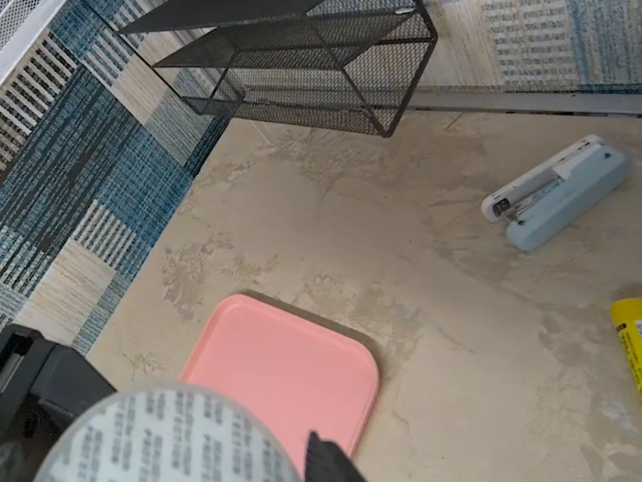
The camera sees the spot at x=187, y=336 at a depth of 25 inches.
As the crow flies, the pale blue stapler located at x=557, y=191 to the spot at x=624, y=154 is 2 inches.
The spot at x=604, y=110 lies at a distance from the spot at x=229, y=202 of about 17 inches.
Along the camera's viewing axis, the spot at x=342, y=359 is 21 inches out.
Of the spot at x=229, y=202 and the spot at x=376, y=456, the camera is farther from the spot at x=229, y=202.
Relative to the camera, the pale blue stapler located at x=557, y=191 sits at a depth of 19 inches.
